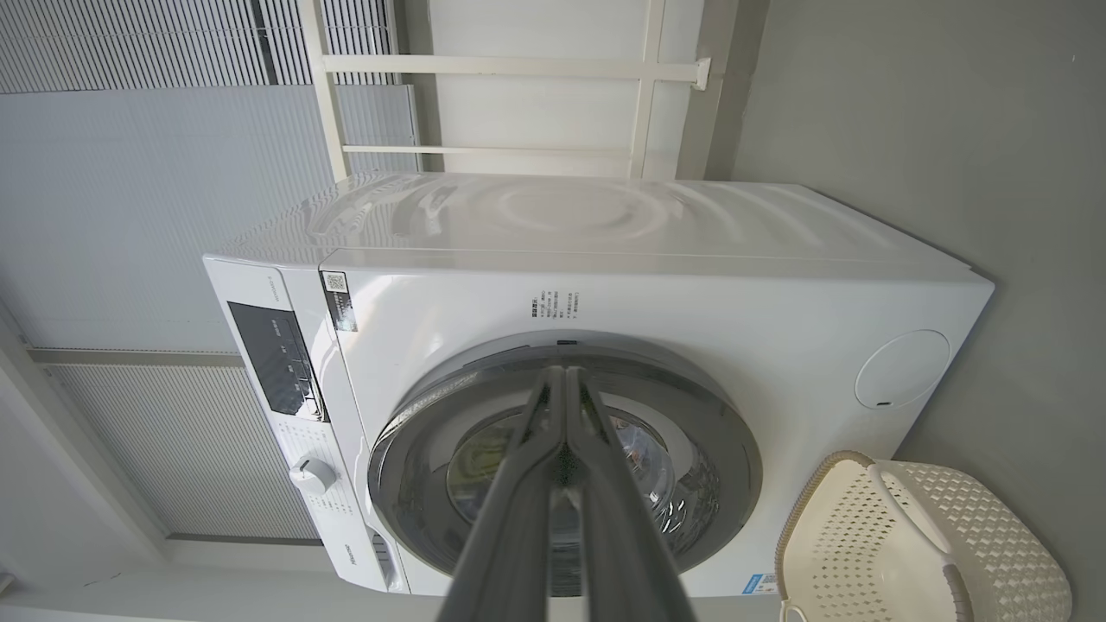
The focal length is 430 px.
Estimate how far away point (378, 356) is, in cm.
44.8
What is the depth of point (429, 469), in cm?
47.8
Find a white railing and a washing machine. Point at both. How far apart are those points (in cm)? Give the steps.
White railing: pixel (646, 70), depth ≈ 100.8 cm
Washing machine: pixel (762, 320), depth ≈ 43.3 cm
Difference in the image plane ≈ 57.8 cm
Depth difference = 100.8 - 43.3 = 57.5 cm
Total distance = √(difference in the image plane² + depth difference²) = √(57.8² + 57.5²) = 81.5 cm
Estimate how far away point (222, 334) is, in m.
1.41
